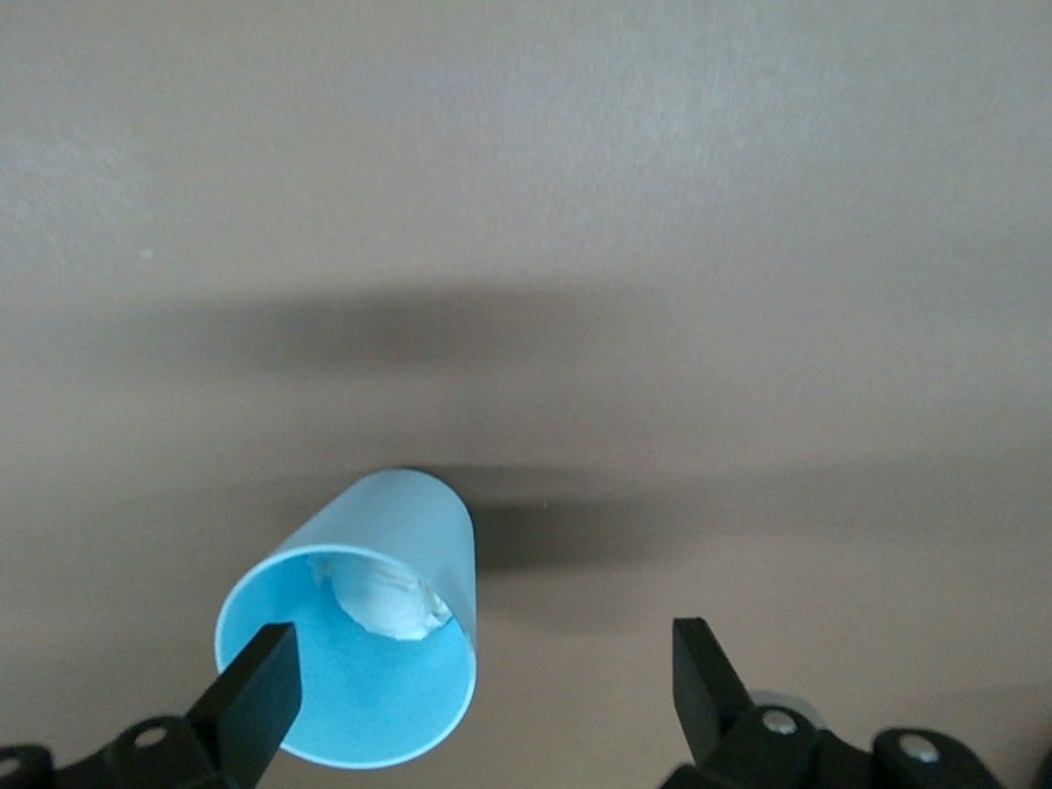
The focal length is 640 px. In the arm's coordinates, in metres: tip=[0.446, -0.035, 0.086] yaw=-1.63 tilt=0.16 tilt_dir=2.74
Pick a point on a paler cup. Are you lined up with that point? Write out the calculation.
Paler cup: pixel (370, 633)
Where the gripper would land: (512, 487)
Error right in the image ≈ -0.053 m
Error up in the image ≈ -0.050 m
Image right, in the arm's axes = (cos(yaw), sin(yaw)) = (cos(-1.63), sin(-1.63)) = (-0.059, -0.998)
Image up, in the arm's axes = (-sin(yaw), cos(yaw)) = (0.998, -0.059)
Move = error right × image right + error up × image up = -0.053 × (-0.059, -0.998) + (-0.050) × (0.998, -0.059) = (-0.047, 0.056) m
Goal = tip + move = (0.446, -0.035) + (-0.047, 0.056) = (0.399, 0.021) m
Length of the move = √((-0.047)² + 0.056²) = 0.073 m
Lined up (within 0.02 m)? 0.073 ≥ 0.02, so no
